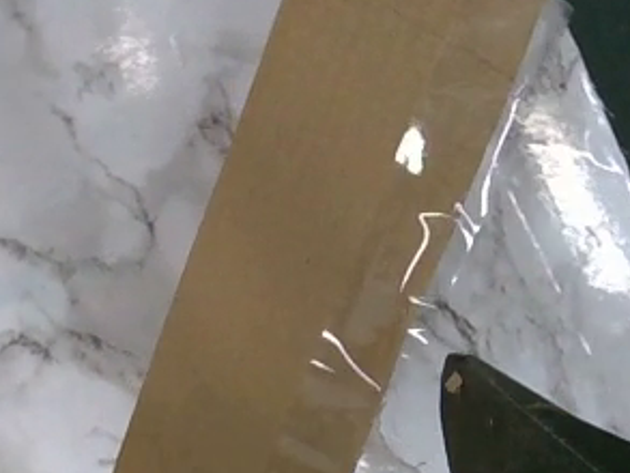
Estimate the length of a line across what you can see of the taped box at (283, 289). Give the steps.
True size ≈ 4.9 cm
Opposite edges: (193, 254), (400, 336)
Size in pixels = √((400 - 193)² + (336 - 254)²) = 223 px
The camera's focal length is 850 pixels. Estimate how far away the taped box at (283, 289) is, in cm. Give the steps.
Depth = focal length × true size / size in pixels = 850 × 4.9 / 223 = 18.7 cm
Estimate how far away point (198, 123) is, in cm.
27.7
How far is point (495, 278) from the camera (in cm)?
27.5
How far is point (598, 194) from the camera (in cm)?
26.8
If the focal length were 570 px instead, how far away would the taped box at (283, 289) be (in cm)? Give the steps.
Depth = focal length × true size / size in pixels = 570 × 4.9 / 223 = 12.5 cm
